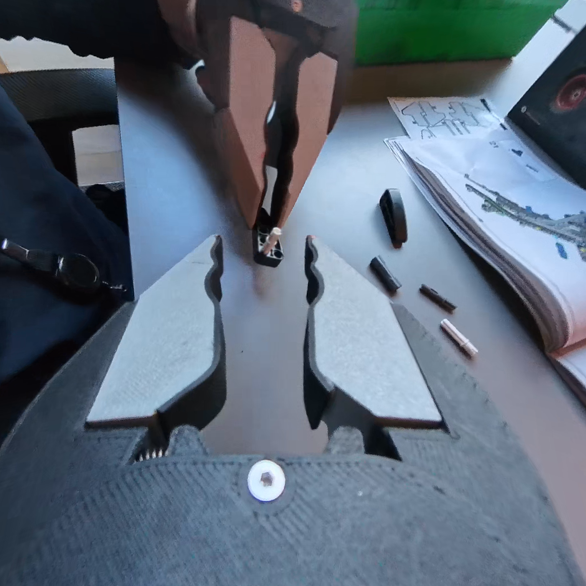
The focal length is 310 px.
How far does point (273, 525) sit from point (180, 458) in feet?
0.06

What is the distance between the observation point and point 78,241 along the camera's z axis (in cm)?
20.6

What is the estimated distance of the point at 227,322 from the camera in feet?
0.57

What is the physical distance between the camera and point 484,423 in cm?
6.9

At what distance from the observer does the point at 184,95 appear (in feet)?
0.81

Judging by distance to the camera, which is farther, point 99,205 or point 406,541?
point 99,205

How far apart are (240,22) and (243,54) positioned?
1.4 cm

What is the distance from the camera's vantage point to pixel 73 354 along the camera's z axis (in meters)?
0.20

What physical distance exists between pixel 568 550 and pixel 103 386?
0.09 metres

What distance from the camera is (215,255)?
116 mm

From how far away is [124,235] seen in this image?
0.889 feet

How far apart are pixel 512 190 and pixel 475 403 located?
251 mm

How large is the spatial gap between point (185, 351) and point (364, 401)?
0.04 m

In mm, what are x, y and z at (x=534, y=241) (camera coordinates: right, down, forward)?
(156, -35, 217)

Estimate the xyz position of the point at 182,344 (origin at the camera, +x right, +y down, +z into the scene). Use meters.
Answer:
(-0.029, 0.013, 0.078)

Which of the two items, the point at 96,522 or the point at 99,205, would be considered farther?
the point at 99,205

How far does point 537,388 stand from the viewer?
195 millimetres

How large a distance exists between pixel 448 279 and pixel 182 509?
211 mm

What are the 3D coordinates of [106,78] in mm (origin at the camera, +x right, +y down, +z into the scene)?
(-224, -256, 328)

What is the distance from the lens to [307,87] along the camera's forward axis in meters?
0.16
